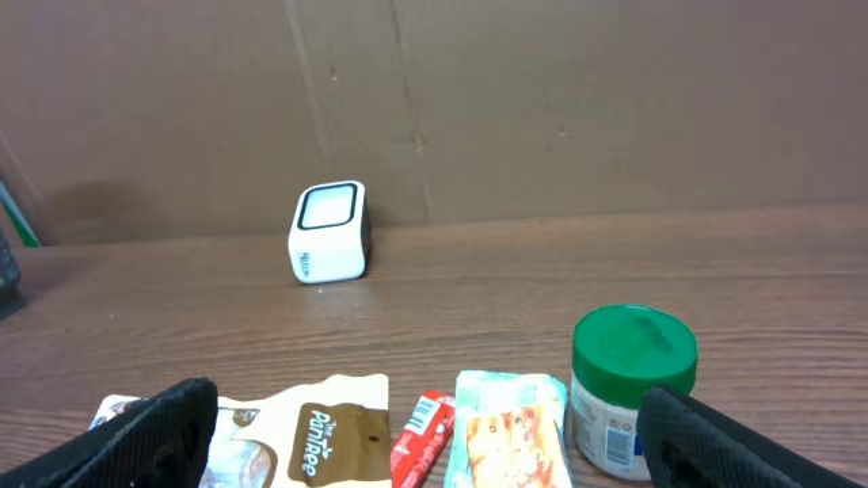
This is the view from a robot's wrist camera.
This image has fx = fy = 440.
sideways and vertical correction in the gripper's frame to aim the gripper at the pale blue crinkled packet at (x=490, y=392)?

4.1 cm to the right / 15.2 cm down

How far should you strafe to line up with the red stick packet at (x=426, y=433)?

0.4 cm to the left

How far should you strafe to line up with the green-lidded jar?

11.5 cm to the right

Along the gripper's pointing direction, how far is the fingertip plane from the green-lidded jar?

13.1 cm

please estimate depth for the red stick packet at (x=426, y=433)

30.6 cm

